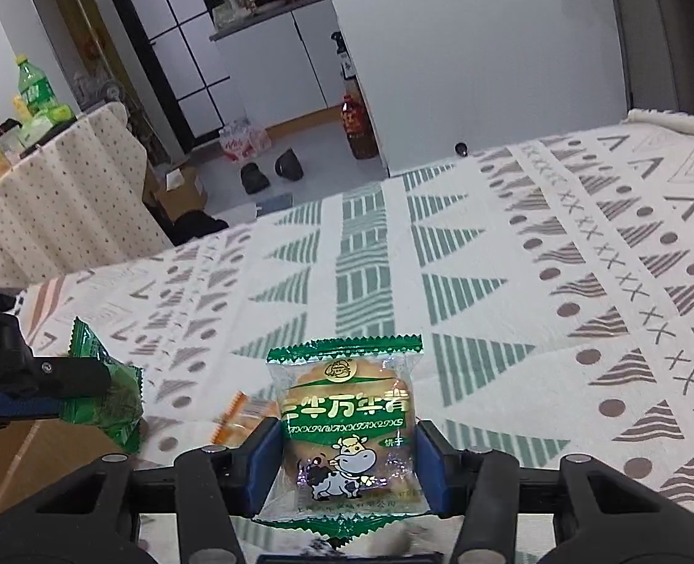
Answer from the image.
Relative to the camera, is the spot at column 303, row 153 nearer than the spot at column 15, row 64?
No.
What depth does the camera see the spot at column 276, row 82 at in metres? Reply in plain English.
Depth: 2.55 m.
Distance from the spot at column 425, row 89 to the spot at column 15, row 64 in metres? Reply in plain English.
About 1.54 m, straight-line.
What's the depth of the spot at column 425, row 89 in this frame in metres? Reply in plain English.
About 1.40 m from the camera.
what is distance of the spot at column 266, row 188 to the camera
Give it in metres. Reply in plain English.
About 2.08 m.
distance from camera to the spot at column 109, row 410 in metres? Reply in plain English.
Somewhere near 0.19 m.
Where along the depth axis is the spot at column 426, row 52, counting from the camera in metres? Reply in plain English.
Close to 1.33 m.
